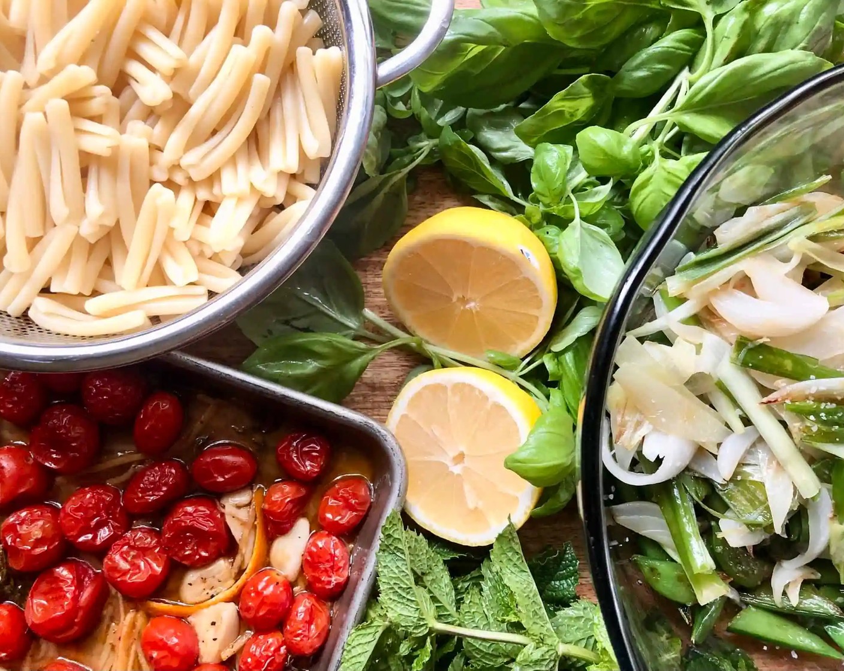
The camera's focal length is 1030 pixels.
Relative to the camera, the fresh mint leaf near (398, 578) sits at a depth of 363 millimeters.
The roasted cherry tomato near (66, 602) lies at roughly 376 millimeters from the camera.
The z-distance from the camera to the spot at (309, 359) is 393 millimeters.
The spot at (300, 100) lies at roughly 361 millimeters from the camera.
The estimated distance from the fresh mint leaf near (398, 578) to the fresh basil leaf near (741, 90) is 211 millimeters.
The depth of the lemon half near (464, 452) is 400 millimeters.
